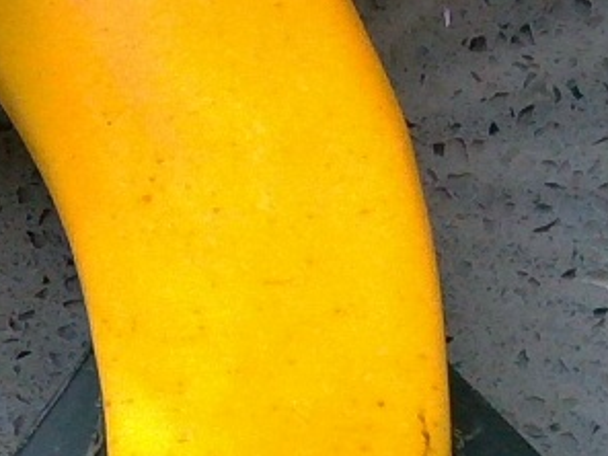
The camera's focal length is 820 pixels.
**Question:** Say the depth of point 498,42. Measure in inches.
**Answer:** 4.4 inches

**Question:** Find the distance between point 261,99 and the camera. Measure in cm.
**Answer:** 6.9 centimetres

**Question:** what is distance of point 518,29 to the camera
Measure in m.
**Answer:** 0.112 metres

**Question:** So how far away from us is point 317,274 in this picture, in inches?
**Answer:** 2.7 inches

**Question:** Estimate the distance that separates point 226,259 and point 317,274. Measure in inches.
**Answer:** 0.3 inches

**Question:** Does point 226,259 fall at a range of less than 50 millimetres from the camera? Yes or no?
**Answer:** No

